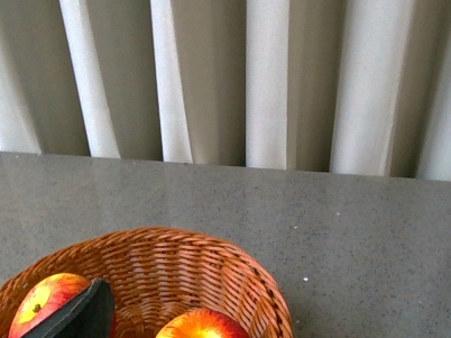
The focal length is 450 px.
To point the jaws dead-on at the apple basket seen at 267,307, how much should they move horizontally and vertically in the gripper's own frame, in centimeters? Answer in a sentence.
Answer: In the gripper frame, pointing the fingers straight at the apple basket seen at 267,307 calls for a shift of 0.5 centimeters right and 16.7 centimeters down.
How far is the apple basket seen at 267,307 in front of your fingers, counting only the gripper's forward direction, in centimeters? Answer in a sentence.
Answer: In the pointing direction, the distance still to close between the jaws and the apple basket seen at 267,307 is 17.3 centimeters.
